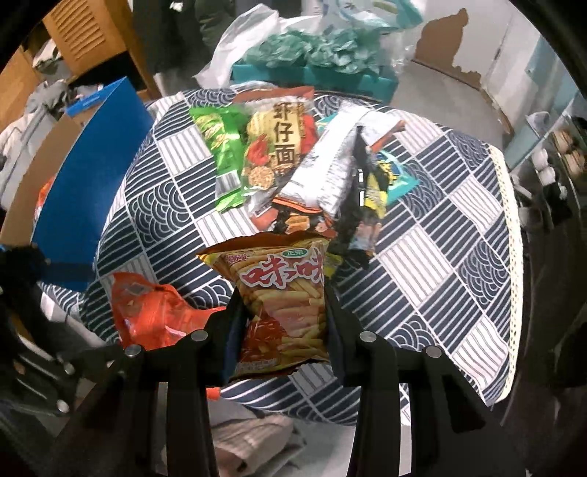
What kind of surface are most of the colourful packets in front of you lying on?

a cloth-covered table

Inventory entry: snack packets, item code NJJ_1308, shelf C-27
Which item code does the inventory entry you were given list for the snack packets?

NJJ_1308

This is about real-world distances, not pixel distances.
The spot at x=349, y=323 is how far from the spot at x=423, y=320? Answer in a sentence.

distance from the spot at x=423, y=320 to the spot at x=349, y=323 is roughly 17.5 cm

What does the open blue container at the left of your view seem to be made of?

cardboard

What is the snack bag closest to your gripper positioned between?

your two black gripper fingers

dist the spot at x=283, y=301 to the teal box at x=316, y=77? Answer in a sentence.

distance from the spot at x=283, y=301 to the teal box at x=316, y=77 is roughly 44.0 cm

